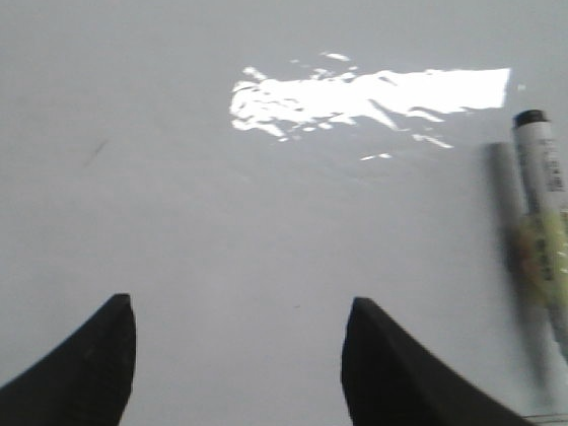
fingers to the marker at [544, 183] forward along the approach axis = 0.117 m
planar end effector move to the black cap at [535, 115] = right 0.141 m, then up 0.020 m
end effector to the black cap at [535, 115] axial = 0.138 m
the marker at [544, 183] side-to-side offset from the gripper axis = right 0.138 m
